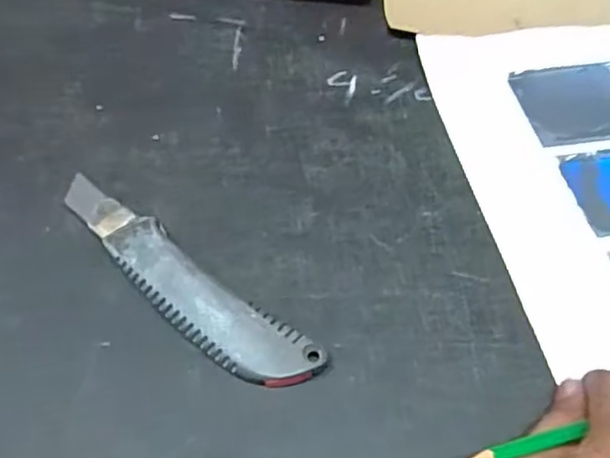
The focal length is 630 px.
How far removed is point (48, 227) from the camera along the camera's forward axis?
14.27 inches

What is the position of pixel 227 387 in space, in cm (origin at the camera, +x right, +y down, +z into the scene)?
(-3.7, 7.7, 30.6)

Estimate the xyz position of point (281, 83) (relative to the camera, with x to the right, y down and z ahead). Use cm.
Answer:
(-1.6, -10.1, 44.9)

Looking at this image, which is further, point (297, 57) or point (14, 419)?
point (297, 57)

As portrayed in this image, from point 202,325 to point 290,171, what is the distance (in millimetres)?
126

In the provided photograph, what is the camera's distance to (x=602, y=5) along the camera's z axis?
51.9 centimetres

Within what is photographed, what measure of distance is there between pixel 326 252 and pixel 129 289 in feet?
0.352

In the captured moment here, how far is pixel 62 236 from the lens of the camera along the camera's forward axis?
0.358 meters

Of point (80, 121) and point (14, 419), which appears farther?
point (80, 121)

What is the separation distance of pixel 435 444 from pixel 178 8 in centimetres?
38.0

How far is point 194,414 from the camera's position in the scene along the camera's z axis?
0.976 ft

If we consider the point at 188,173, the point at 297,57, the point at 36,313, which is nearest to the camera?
the point at 36,313

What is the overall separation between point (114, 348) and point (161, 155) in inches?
5.22

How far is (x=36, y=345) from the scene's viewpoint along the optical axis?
12.67 inches

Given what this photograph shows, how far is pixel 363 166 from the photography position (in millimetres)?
403

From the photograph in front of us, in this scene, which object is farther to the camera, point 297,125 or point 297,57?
point 297,57

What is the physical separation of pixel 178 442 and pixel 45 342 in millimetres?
88

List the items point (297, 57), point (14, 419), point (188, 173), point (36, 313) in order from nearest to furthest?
point (14, 419) → point (36, 313) → point (188, 173) → point (297, 57)

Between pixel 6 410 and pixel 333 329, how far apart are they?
6.25 inches

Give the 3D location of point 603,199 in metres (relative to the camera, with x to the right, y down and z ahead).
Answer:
(0.188, -0.019, 0.391)

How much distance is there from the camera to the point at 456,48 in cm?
46.6

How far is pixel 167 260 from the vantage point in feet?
1.059

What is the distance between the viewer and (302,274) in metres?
0.349
